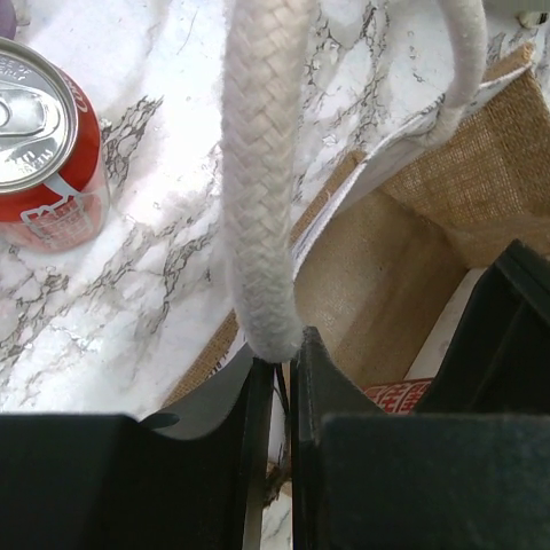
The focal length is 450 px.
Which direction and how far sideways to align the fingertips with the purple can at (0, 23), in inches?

left: 5.8 in

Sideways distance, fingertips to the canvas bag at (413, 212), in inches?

right: 3.5 in

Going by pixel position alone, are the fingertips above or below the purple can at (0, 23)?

below

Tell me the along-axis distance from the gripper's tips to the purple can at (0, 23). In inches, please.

6.4 in

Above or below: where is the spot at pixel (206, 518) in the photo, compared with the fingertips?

below

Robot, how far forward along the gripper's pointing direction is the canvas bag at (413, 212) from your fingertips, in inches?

6.8 in

